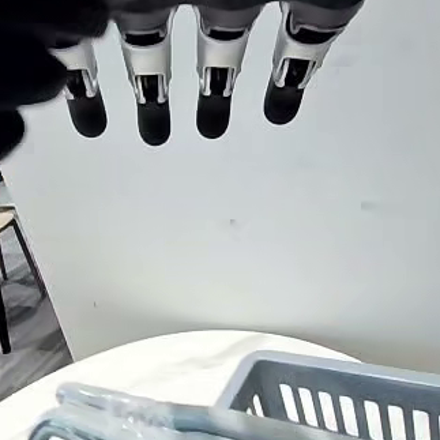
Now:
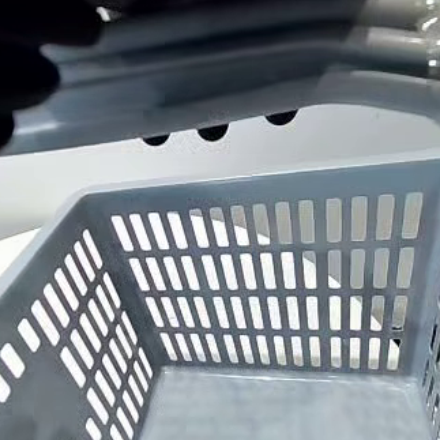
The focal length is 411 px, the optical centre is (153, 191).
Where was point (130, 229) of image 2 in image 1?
[297, 401]
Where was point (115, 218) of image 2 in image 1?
[283, 386]
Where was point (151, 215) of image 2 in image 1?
[322, 395]
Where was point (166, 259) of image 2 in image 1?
[329, 439]
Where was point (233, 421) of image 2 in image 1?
out of view
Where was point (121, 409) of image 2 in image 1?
out of view
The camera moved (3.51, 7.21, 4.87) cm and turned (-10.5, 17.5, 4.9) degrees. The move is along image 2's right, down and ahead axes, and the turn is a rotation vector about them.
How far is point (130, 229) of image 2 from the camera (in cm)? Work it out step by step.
In image 1: (297, 401)
Lens distortion: small
Corrected for the turn = (297, 401) rotated by (10.5, -17.5, -4.9) degrees = (173, 298)
Disparity in y = 298 - 229 = 69 px
Pixels from centre = 298 - 191 = 107 px
Depth = (focal length × move down - pixels from centre × move ahead) / disparity = (411 × 7.21 - 107 × 4.87) / 69 = (2963.31 - 521.09) / 69 = 2442.22 / 69 = 35.4 cm
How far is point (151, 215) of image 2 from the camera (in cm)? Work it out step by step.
In image 1: (322, 395)
Lens distortion: small
Corrected for the turn = (322, 395) rotated by (10.5, -17.5, -4.9) degrees = (193, 289)
Disparity in y = 289 - 215 = 74 px
Pixels from centre = 289 - 191 = 98 px
Depth = (focal length × move down - pixels from centre × move ahead) / disparity = (411 × 7.21 - 98 × 4.87) / 74 = (2963.31 - 477.26) / 74 = 2486.05 / 74 = 33.6 cm
